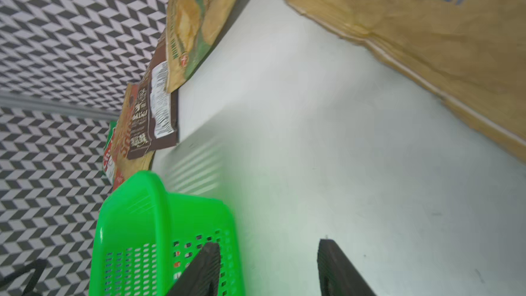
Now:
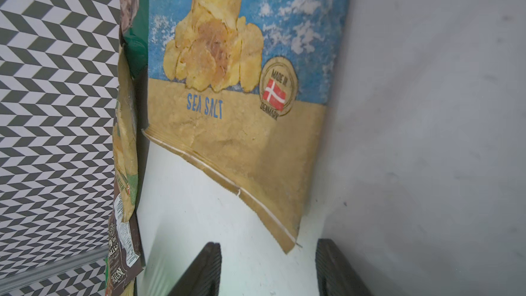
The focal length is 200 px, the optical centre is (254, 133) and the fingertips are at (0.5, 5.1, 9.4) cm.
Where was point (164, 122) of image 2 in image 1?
out of view
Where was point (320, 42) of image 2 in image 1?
out of view
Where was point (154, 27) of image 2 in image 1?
out of view
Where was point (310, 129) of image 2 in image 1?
out of view
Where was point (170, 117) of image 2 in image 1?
out of view
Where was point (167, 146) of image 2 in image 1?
[314, 18]
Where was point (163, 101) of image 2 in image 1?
out of view
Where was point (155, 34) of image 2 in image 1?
out of view
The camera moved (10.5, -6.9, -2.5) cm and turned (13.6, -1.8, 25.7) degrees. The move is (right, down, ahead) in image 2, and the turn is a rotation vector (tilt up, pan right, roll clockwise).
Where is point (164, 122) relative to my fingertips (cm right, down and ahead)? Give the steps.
Match in image 1: out of view, so can't triangulate
Estimated depth ≈ 19.7 cm
Right of the camera ≈ -9.0 cm
Down from the camera ≈ -1.0 cm
From the fingertips = (right, down, depth) - fingertips = (-9.0, -1.0, 19.7) - (0.5, 5.1, 9.4) = (-9.5, -6.1, 10.3) cm
Is that point where the fingertips would close? no
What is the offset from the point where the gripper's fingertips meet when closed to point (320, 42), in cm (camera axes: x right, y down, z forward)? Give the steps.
Match in image 1: out of view, so can't triangulate
Estimated depth ≈ 8.8 cm
Right of the camera ≈ 2.9 cm
Down from the camera ≈ -3.8 cm
From the fingertips = (right, down, depth) - fingertips = (2.9, -3.8, 8.8) - (0.5, 5.1, 9.4) = (2.4, -8.9, -0.6) cm
Is that point where the fingertips would close? no
